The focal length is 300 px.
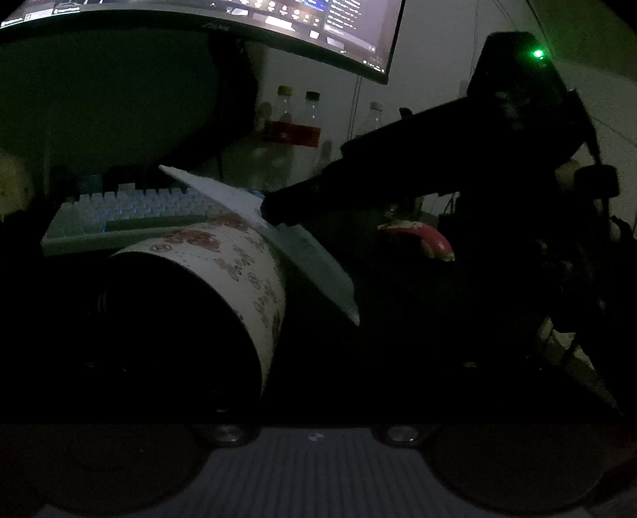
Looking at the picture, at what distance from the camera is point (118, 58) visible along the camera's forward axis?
1.112 feet

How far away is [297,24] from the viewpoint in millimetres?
284

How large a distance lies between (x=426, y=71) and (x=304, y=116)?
20.16 inches

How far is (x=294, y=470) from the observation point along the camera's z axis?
5.1cm

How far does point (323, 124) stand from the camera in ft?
2.143

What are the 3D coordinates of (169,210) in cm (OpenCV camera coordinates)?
(-16.8, -6.6, 31.4)

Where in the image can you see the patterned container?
(223, 274)

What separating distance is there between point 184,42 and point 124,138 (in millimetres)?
214

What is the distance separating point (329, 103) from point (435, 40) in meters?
0.506

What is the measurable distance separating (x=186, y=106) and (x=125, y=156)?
15.0cm

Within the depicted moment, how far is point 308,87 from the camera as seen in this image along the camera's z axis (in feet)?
1.919

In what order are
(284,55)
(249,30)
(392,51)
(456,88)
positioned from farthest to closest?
1. (456,88)
2. (284,55)
3. (392,51)
4. (249,30)

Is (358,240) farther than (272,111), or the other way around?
(272,111)

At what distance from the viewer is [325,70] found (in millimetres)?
580

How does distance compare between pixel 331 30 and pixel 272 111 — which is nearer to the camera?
pixel 331 30

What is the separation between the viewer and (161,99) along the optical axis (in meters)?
0.428

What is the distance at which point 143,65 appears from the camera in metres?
0.374

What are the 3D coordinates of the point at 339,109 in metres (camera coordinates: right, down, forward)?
(0.068, -0.388, 0.654)
